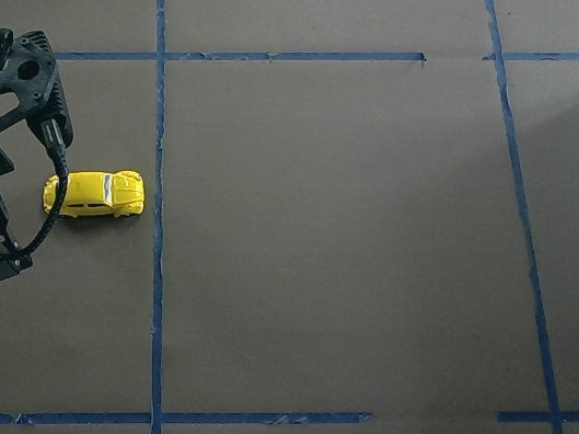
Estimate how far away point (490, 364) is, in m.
0.78
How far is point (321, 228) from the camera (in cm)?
82.8
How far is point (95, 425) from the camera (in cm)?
75.7
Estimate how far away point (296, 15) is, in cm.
92.3
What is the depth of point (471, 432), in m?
0.76
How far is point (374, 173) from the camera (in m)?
0.85
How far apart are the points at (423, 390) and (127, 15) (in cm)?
52.8
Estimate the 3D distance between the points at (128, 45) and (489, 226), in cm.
45.1
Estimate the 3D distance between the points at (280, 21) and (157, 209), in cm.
27.7
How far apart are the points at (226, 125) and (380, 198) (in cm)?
18.8
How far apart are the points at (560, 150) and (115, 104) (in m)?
0.50
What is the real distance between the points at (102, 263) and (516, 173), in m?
0.47
